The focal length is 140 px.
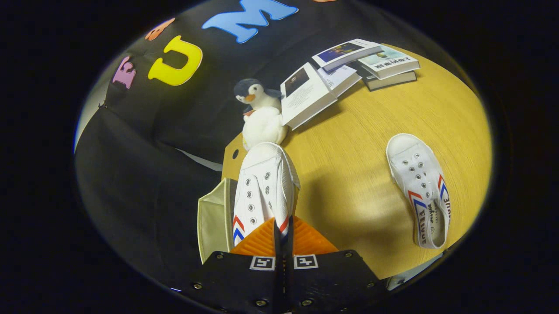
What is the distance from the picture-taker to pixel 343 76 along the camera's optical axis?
0.961 ft

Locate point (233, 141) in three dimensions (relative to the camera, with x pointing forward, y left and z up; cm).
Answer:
(77.1, 28.4, 14.0)

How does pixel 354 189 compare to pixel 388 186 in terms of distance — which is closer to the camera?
pixel 388 186

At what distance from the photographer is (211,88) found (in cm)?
56.6

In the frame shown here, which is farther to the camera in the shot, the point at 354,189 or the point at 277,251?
the point at 354,189

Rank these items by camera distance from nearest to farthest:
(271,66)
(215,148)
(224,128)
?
(271,66)
(224,128)
(215,148)

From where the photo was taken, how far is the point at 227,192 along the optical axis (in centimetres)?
24.6

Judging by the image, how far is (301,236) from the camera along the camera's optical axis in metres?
0.10

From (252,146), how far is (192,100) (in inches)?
21.13

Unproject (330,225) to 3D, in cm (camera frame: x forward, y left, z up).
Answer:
(26.5, -9.9, -15.4)

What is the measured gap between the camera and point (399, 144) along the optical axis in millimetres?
180

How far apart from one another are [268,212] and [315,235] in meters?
0.06

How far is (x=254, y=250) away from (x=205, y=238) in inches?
13.42

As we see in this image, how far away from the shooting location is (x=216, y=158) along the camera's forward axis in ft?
3.41

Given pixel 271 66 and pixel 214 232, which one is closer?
pixel 214 232

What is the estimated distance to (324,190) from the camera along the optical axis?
308 mm

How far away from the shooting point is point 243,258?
2.59 inches

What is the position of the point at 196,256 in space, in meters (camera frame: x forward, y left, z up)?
(0.578, 0.550, -0.679)

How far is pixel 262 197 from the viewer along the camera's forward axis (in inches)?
5.61

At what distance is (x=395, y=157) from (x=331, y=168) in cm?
15.1

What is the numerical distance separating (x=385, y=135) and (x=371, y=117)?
0.211ft

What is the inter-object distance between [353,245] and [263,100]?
53.1cm

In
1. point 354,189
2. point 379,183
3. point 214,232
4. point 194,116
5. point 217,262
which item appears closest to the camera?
point 217,262
